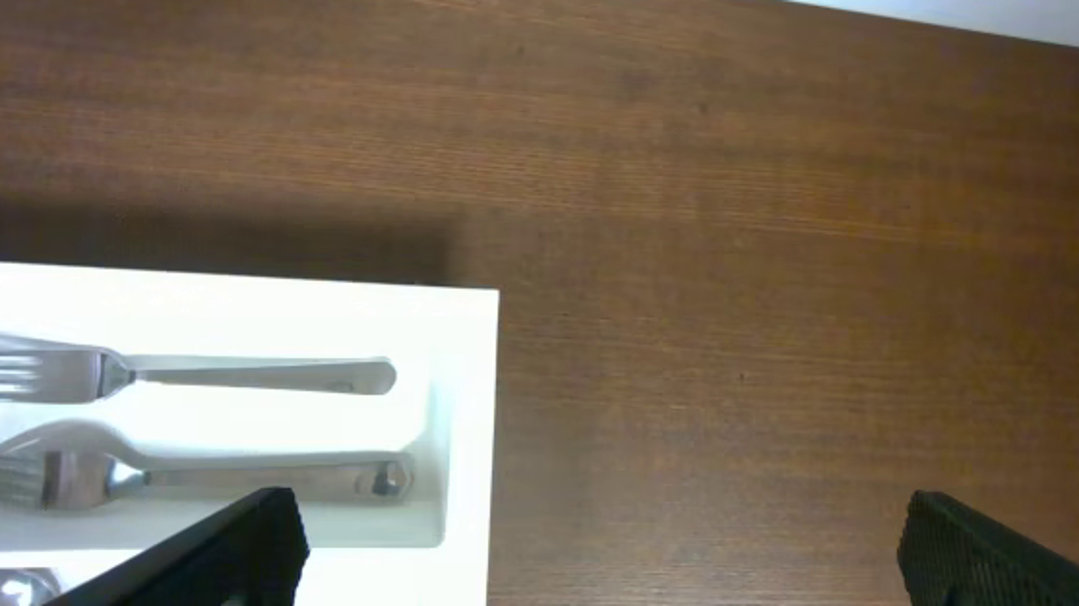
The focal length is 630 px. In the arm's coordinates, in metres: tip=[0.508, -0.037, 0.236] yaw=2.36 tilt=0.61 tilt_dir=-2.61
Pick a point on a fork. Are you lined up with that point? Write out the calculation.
Fork: pixel (64, 479)
Where the gripper would land if it went straight down: (512, 427)
Error right in the image ≈ -0.208 m
Error up in the image ≈ -0.025 m
Image right, in the arm's axes = (cos(yaw), sin(yaw)) = (cos(2.36), sin(2.36)) = (-0.710, 0.704)
Image up, in the arm's axes = (-sin(yaw), cos(yaw)) = (-0.704, -0.710)
Move = error right × image right + error up × image up = -0.208 × (-0.710, 0.704) + (-0.025) × (-0.704, -0.710) = (0.165, -0.129) m
New position = tip + move = (0.508, -0.037) + (0.165, -0.129) = (0.673, -0.166) m
Length of the move = √(0.165² + (-0.129)²) = 0.209 m
Lined up (within 0.02 m)? 0.209 ≥ 0.02, so no
